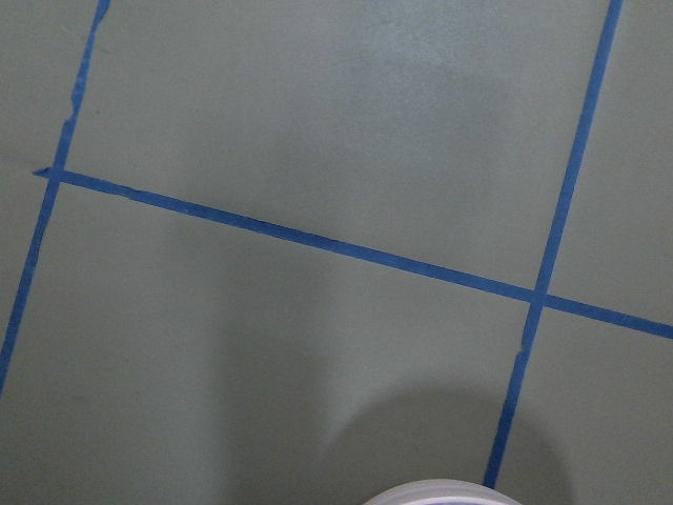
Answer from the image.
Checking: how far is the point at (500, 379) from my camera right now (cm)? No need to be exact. 38cm.
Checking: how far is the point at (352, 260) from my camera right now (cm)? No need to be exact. 39cm.
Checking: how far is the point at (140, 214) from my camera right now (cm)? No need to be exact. 39cm.
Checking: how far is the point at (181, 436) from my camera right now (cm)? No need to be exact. 39cm.
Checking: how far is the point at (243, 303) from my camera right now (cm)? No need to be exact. 39cm.
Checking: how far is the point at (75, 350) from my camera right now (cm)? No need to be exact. 39cm.
